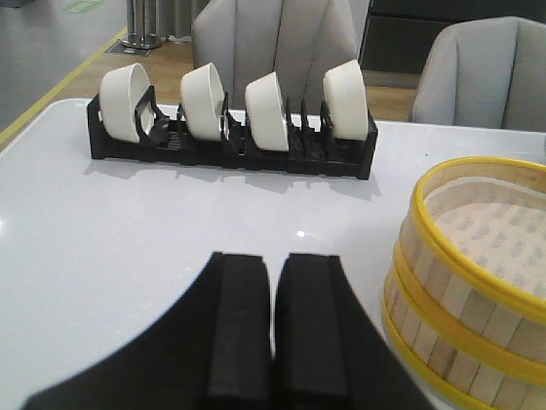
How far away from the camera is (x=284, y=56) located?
1465mm

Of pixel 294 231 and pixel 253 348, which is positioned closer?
pixel 253 348

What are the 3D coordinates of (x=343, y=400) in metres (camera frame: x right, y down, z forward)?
(0.010, 0.029, 0.073)

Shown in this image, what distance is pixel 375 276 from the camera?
52.7 cm

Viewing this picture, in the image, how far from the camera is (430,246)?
1.239 ft

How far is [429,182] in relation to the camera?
1.481 ft

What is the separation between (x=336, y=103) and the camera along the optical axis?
2.200 feet

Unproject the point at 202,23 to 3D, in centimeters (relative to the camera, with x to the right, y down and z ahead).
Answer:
(-20.5, -52.5, 136.9)

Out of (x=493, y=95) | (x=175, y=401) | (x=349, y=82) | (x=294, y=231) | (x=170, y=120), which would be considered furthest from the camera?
(x=493, y=95)

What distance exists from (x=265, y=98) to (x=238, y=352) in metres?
0.597

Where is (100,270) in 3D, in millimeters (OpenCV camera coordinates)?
(-176, 67, 495)

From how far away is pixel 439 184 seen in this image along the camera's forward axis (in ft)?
1.549

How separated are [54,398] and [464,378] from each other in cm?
38.4

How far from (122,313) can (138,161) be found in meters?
0.291

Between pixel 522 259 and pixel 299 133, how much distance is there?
1.370ft

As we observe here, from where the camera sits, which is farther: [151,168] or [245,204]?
[151,168]

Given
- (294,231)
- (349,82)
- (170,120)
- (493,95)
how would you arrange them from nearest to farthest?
(294,231), (349,82), (170,120), (493,95)

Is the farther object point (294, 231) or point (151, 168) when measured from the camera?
point (151, 168)

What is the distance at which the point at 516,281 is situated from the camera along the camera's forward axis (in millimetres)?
393

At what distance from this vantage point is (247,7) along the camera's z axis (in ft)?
4.646

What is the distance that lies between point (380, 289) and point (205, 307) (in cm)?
44.3

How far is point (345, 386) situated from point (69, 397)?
39 millimetres

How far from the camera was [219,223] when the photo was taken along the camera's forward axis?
0.583m
